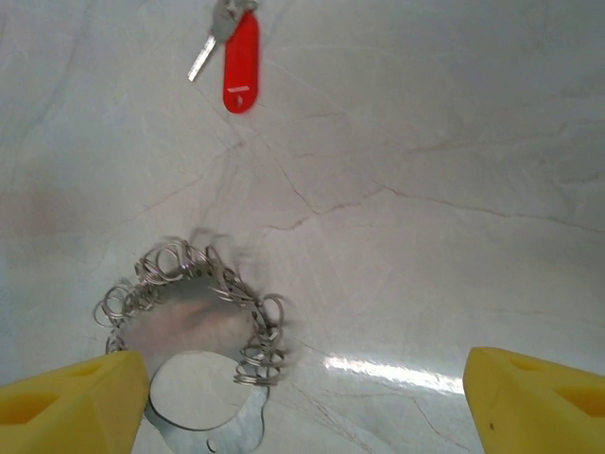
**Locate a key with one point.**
(222, 24)

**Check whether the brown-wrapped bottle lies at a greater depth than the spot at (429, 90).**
There isn't a brown-wrapped bottle in this view.

